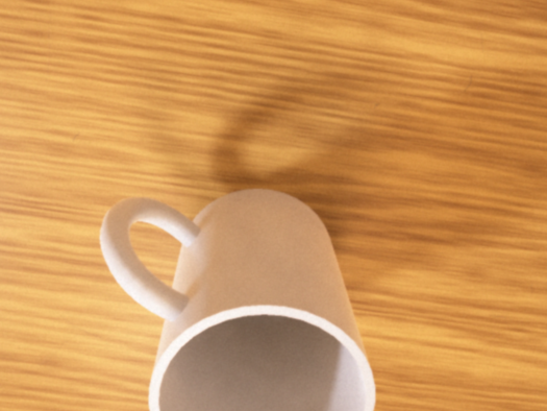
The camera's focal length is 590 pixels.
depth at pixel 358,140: 26.2 centimetres
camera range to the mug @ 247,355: 26.7 centimetres
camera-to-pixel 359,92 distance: 25.4 centimetres
